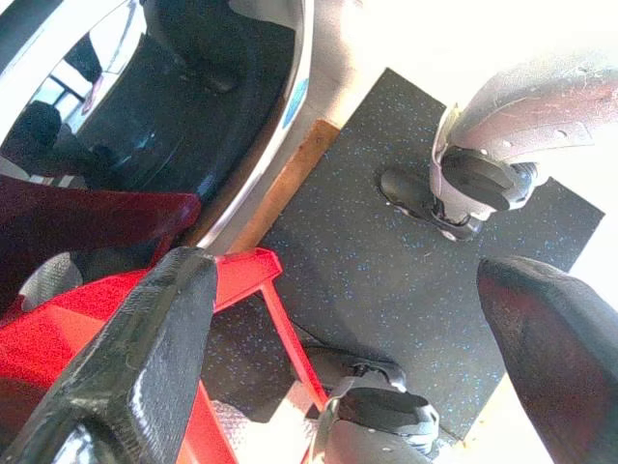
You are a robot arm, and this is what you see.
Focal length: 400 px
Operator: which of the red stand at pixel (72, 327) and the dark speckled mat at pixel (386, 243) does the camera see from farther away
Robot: the dark speckled mat
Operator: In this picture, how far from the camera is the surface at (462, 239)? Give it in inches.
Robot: 26.0 in
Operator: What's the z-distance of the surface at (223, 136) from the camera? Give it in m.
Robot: 0.604 m
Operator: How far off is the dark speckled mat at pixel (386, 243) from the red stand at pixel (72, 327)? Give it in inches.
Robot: 20.4 in
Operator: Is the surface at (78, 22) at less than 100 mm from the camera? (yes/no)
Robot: no
